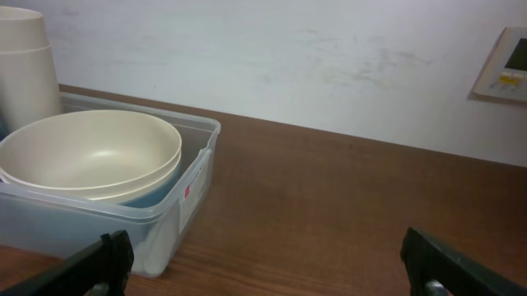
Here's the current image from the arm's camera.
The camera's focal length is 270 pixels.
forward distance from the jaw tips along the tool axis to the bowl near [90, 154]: 9.5 inches
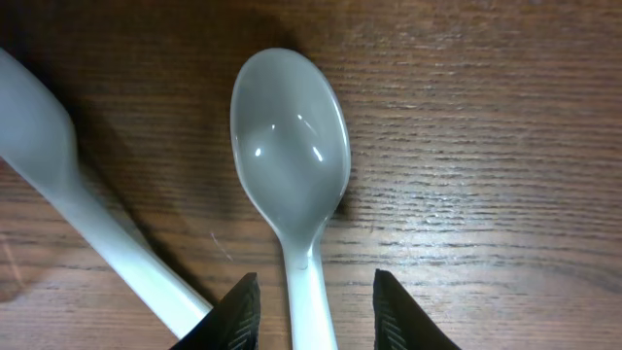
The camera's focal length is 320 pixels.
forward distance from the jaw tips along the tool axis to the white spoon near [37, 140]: 0.4 inches
